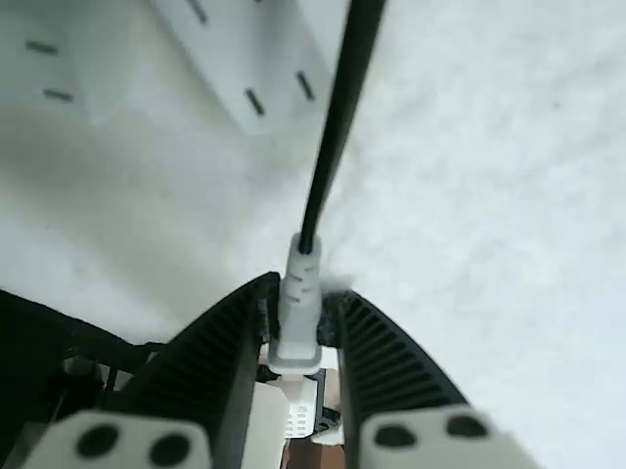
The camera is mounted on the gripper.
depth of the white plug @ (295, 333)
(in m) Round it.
~0.12 m
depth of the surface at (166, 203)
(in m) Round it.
~0.16 m
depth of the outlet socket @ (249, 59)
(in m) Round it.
~0.10 m
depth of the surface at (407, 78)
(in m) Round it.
~0.12 m
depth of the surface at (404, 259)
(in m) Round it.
~0.17 m
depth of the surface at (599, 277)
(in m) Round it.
~0.16 m
